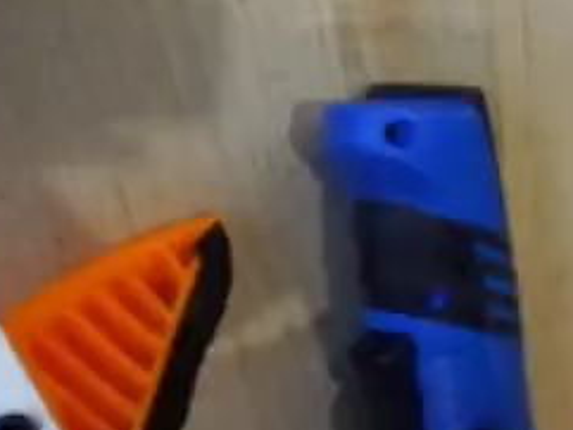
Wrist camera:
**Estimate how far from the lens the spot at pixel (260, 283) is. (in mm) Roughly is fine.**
about 215 millimeters

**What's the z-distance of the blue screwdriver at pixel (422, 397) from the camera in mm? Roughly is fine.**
about 201 millimeters

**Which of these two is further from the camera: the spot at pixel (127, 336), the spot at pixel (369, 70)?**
the spot at pixel (369, 70)

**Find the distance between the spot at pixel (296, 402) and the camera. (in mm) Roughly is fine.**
about 229 millimeters

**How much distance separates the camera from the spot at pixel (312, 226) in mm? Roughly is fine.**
about 219 millimeters

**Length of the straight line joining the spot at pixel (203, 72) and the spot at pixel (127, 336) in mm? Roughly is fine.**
about 60 millimeters

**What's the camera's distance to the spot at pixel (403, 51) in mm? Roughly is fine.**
about 222 millimeters

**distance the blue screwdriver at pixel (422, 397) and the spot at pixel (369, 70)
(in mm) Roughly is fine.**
about 82 millimeters

